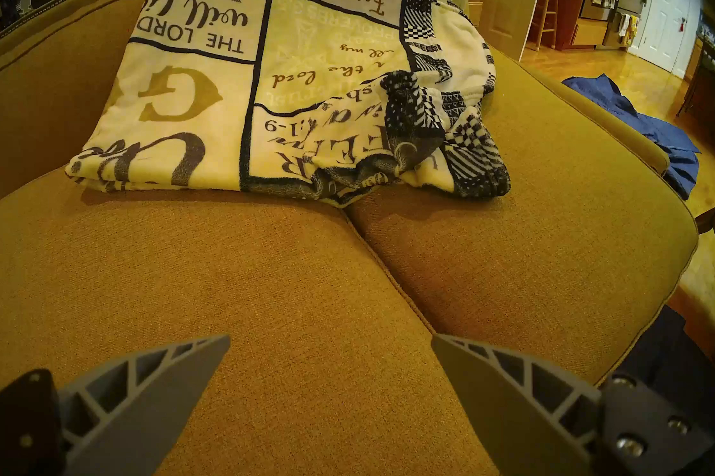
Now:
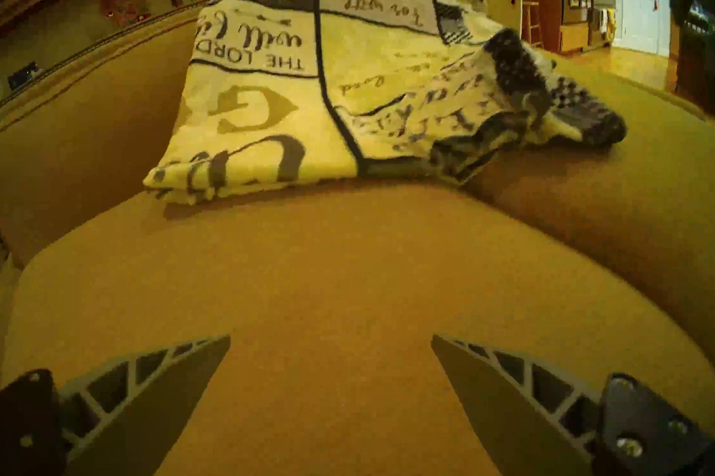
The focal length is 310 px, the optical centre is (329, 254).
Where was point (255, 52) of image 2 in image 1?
[197, 30]
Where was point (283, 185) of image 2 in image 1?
[180, 187]
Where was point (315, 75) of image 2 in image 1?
[252, 61]
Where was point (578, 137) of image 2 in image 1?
[450, 188]
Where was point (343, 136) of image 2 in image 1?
[241, 145]
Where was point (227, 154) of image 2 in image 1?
[138, 149]
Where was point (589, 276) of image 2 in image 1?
[394, 323]
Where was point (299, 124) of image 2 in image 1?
[215, 119]
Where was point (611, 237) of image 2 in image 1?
[441, 289]
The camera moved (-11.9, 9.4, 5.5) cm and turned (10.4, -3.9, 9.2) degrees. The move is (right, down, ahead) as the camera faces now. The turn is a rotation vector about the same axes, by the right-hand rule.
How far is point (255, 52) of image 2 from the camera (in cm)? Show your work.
In image 1: (197, 30)
Lens distortion: too large to triangulate
Depth by eye ≈ 50.9 cm
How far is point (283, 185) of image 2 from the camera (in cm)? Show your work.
In image 1: (180, 187)
Lens distortion: small
Corrected for the turn = (180, 187) rotated by (-10.4, 3.9, -9.2) degrees = (203, 267)
Parallax in y = 267 - 185 = 82 px
Pixels from centre = 267 - 254 = 13 px
Depth = (focal length * move down - pixels from centre * move ahead) / parallax = (310 * 9.4 - 13 * 5.5) / 82 = (2914 - 71.5) / 82 = 2842.5 / 82 = 34.7 cm
